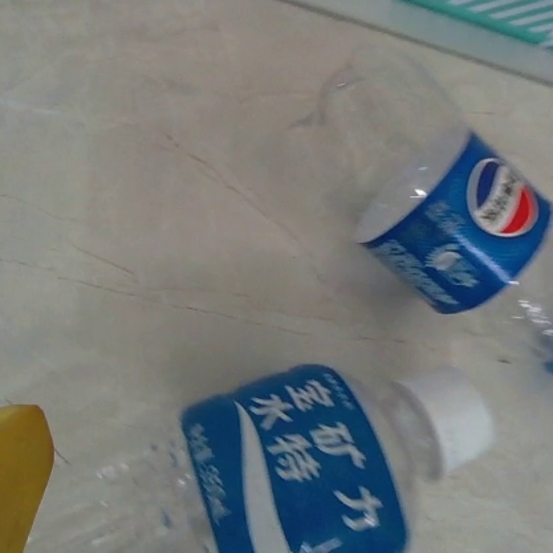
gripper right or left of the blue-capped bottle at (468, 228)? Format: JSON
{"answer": "left"}
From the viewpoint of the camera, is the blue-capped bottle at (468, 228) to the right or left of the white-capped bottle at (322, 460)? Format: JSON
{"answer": "right"}
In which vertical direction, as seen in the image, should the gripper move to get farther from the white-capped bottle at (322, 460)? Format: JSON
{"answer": "up"}
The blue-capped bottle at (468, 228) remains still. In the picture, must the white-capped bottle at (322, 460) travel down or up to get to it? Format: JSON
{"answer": "up"}
